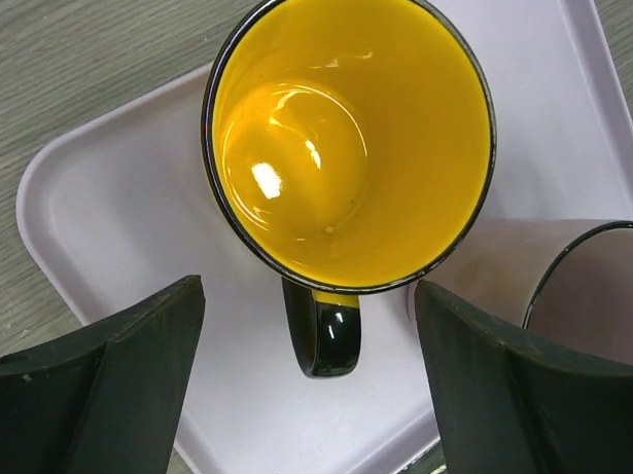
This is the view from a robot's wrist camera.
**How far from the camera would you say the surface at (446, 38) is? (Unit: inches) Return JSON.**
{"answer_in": 4.7}

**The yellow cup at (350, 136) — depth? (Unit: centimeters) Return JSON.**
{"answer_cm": 18.4}

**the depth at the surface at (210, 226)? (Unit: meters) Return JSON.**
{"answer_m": 0.186}

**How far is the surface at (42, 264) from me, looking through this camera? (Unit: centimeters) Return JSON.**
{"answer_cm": 16.0}

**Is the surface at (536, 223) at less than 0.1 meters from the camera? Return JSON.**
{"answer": false}

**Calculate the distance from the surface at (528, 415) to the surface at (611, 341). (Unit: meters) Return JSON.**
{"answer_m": 0.151}

